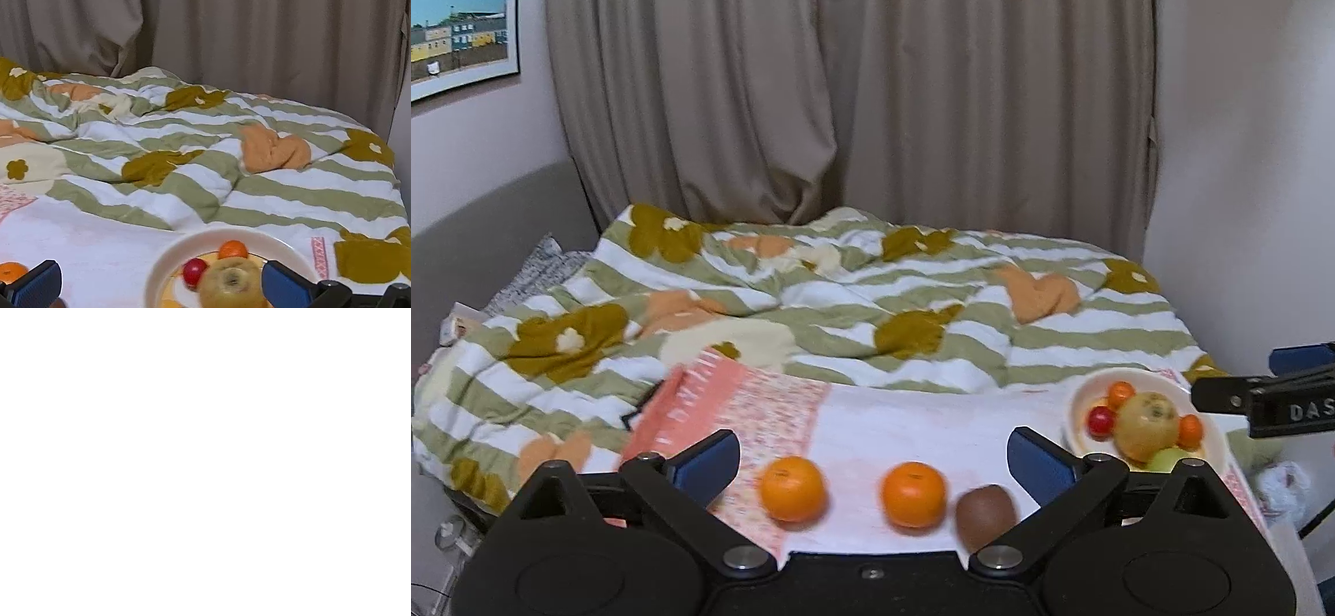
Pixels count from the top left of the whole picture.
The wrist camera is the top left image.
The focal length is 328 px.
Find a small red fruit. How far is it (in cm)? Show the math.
Pixel: (193, 270)
Endpoints: (185, 284), (200, 258)
Apparent size = sqrt((200 - 185)**2 + (284 - 258)**2) = 30 px
Physical size ~ 3.3 cm
Depth = focal length * physical size / apparent size = 328 * 3.3 / 30 = 36.1 cm
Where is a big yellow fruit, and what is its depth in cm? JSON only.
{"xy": [233, 289], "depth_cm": 29.1}
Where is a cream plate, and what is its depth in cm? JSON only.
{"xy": [285, 246], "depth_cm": 36.2}
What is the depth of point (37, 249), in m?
0.41
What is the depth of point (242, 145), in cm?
85.2
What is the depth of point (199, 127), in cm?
101.6
